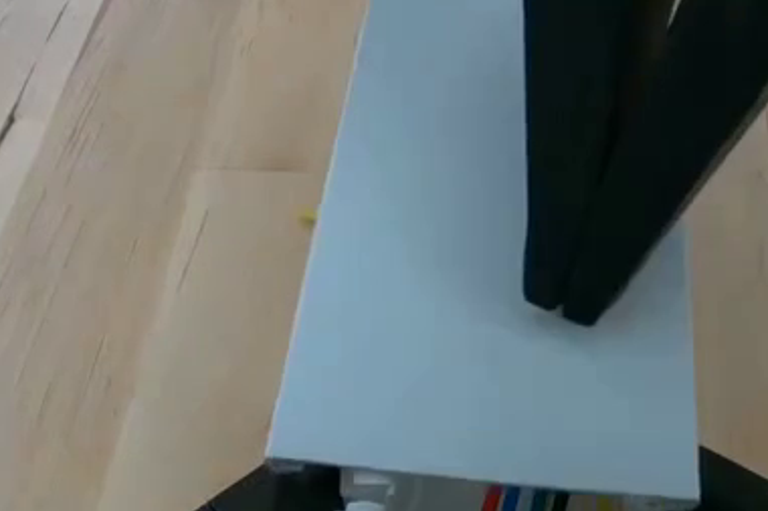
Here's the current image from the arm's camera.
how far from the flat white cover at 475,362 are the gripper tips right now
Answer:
The flat white cover at 475,362 is 3.2 cm away.
